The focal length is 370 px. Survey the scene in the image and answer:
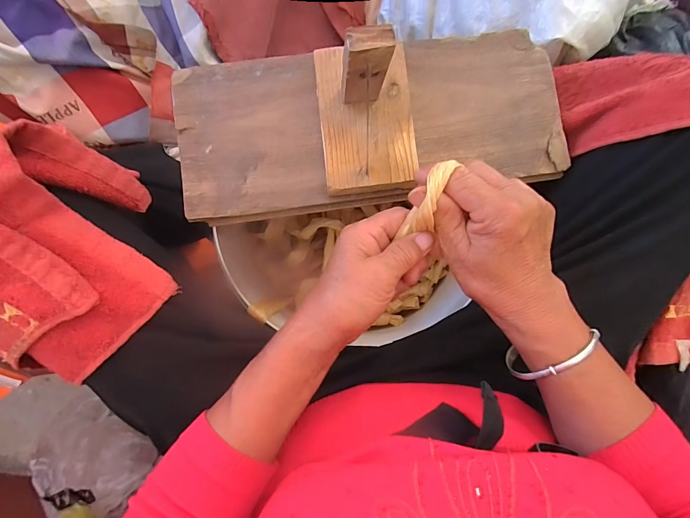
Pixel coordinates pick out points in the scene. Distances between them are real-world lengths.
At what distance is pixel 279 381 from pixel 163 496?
0.10 meters

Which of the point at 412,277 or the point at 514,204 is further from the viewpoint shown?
the point at 412,277

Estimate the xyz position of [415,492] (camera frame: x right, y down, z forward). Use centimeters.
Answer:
(4.0, 13.1, 20.7)

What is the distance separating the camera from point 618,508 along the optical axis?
201 millimetres

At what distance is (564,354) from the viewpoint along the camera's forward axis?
261 mm

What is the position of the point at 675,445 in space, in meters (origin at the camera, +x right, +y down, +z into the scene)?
(0.231, 0.130, 0.258)

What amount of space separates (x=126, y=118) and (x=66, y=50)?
10.3 cm

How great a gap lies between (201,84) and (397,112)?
0.656 ft

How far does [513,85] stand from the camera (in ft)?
1.25

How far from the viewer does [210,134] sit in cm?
37.0

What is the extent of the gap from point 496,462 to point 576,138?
32.7cm

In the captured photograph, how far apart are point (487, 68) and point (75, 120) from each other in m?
0.56

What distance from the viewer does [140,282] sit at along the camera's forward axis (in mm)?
291

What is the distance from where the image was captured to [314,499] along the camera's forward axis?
0.691 feet

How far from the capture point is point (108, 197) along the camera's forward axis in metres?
0.33

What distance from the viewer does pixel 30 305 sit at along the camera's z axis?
0.838 feet

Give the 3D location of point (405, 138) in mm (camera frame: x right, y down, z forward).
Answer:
(59, -116, 356)

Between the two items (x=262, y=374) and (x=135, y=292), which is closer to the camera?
(x=262, y=374)

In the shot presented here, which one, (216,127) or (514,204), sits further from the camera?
(216,127)

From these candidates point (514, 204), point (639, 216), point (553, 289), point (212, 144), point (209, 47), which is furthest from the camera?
point (209, 47)

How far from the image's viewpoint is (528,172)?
37.6cm

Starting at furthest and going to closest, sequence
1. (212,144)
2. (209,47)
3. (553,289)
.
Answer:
(209,47) > (212,144) > (553,289)

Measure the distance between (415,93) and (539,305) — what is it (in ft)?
0.79
